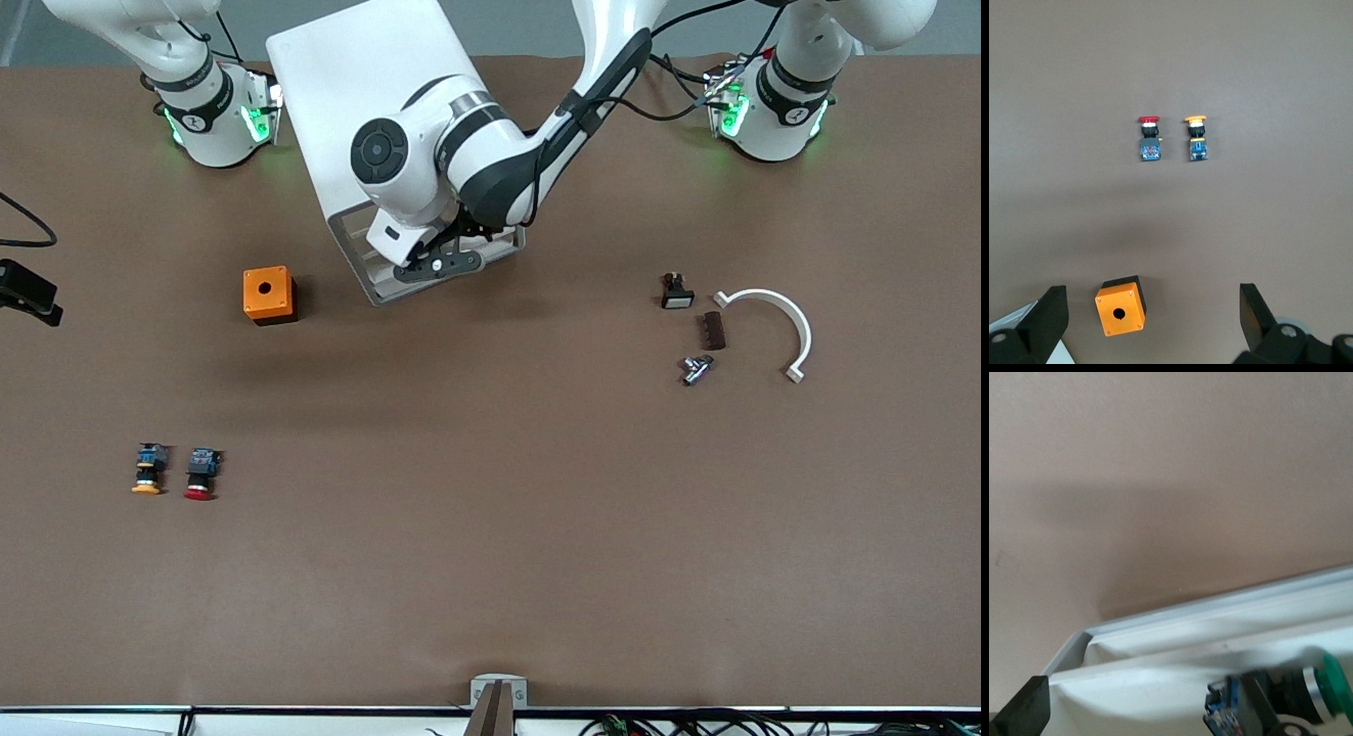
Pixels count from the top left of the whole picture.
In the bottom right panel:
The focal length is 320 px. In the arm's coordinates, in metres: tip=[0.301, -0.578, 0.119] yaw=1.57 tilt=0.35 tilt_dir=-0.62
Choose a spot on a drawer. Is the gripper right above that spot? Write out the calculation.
Drawer: pixel (1243, 612)
Where the gripper would land: (1161, 648)
Offset right in the image ≈ 0.053 m
Offset up in the image ≈ -0.001 m
Image right, in the arm's axes = (cos(yaw), sin(yaw)) = (cos(1.57), sin(1.57)) = (0.001, 1.000)
Image up, in the arm's axes = (-sin(yaw), cos(yaw)) = (-1.000, 0.001)
Move = offset right × image right + offset up × image up = 0.053 × (0.001, 1.000) + (-0.001) × (-1.000, 0.001) = (0.001, 0.053) m
Target = tip + move = (0.301, -0.578) + (0.001, 0.053) = (0.302, -0.525) m
Distance to move = √(0.001² + 0.053²) = 0.053 m
Lined up (within 0.02 m)? 0.053 ≥ 0.02, so no
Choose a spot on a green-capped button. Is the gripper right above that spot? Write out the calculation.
Green-capped button: pixel (1285, 699)
Where the gripper would land: (1161, 648)
Offset right in the image ≈ 0.073 m
Offset up in the image ≈ -0.007 m
Image right, in the arm's axes = (cos(yaw), sin(yaw)) = (cos(1.57), sin(1.57)) = (0.001, 1.000)
Image up, in the arm's axes = (-sin(yaw), cos(yaw)) = (-1.000, 0.001)
Move = offset right × image right + offset up × image up = 0.073 × (0.001, 1.000) + (-0.007) × (-1.000, 0.001) = (0.007, 0.073) m
Target = tip + move = (0.301, -0.578) + (0.007, 0.073) = (0.308, -0.505) m
Distance to move = √(0.007² + 0.073²) = 0.073 m
Lined up (within 0.02 m)? 0.073 ≥ 0.02, so no
